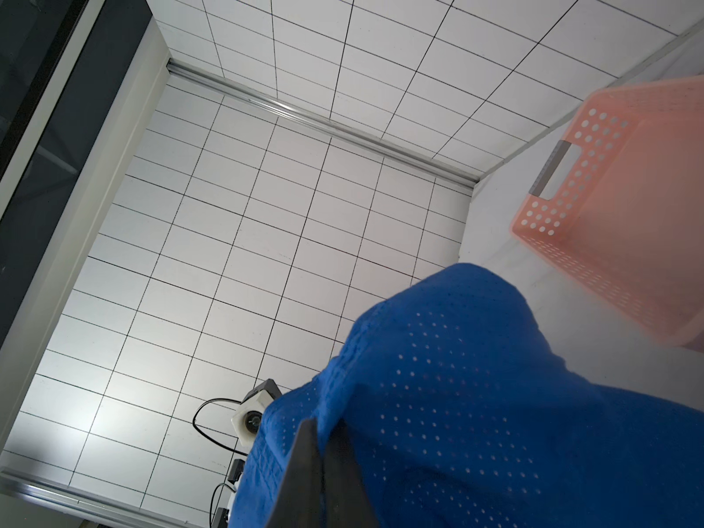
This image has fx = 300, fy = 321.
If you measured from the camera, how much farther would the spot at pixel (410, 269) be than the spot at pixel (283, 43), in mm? 199
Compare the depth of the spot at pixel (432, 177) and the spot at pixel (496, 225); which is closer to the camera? spot at pixel (496, 225)
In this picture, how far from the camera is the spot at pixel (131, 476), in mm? 626
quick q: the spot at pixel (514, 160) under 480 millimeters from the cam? nope
